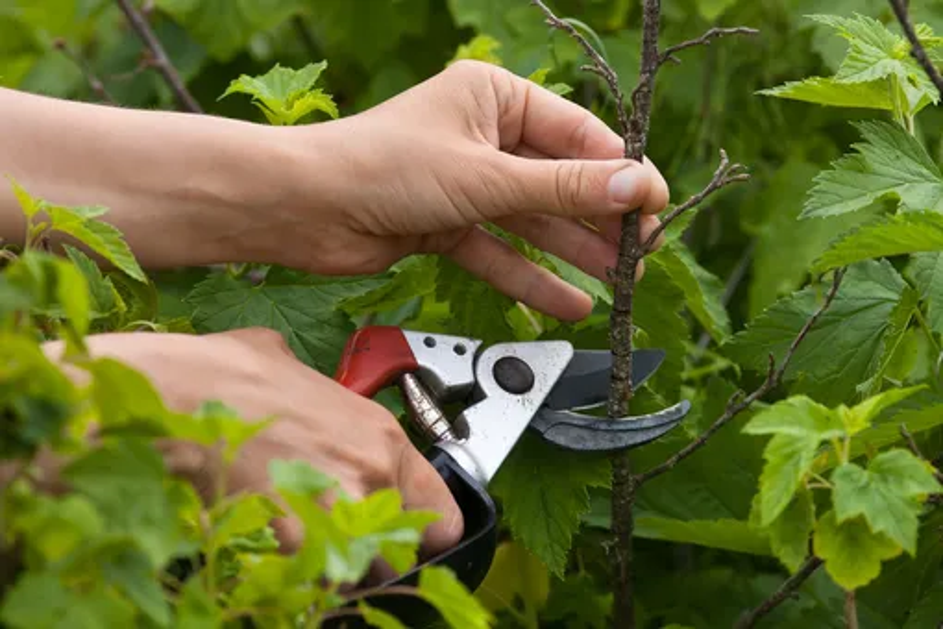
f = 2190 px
From the viewpoint of this photo, the thin twig at (753, 396) is 81.2 cm away.
